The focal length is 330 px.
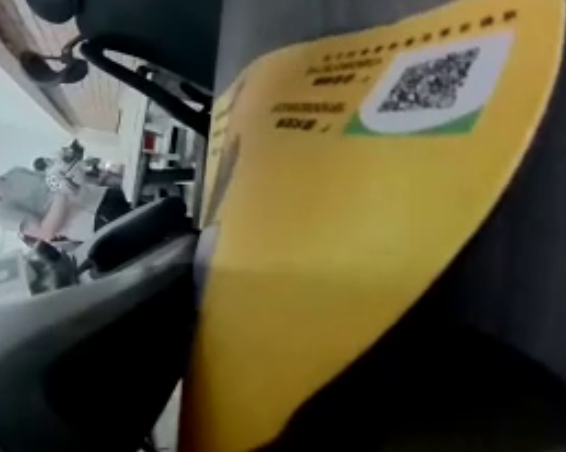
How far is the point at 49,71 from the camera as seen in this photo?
696 millimetres

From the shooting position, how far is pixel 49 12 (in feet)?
1.71

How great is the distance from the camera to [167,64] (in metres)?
0.71

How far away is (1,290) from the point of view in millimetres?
185

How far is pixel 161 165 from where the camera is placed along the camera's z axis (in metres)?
1.34

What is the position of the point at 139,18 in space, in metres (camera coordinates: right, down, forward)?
(-0.299, -0.433, 0.563)

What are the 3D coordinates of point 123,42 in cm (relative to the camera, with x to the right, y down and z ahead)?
(-38.0, -43.1, 65.2)

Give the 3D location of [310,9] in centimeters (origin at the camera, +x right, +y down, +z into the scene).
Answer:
(2.0, -11.3, 15.4)

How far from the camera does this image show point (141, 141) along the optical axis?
125.1cm

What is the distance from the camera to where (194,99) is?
3.090 ft

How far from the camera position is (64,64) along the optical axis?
2.475 feet

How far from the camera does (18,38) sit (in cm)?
95.0
